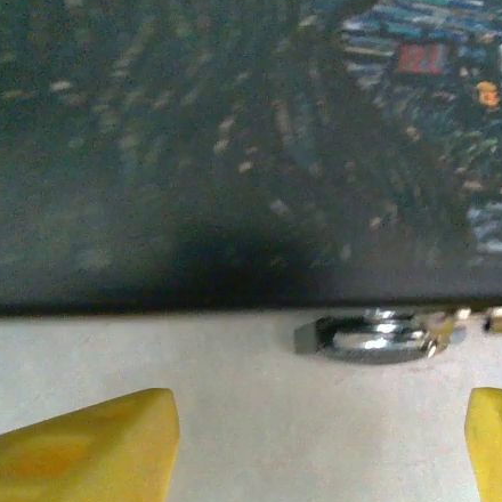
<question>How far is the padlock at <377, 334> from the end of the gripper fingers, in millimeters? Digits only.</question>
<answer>23</answer>
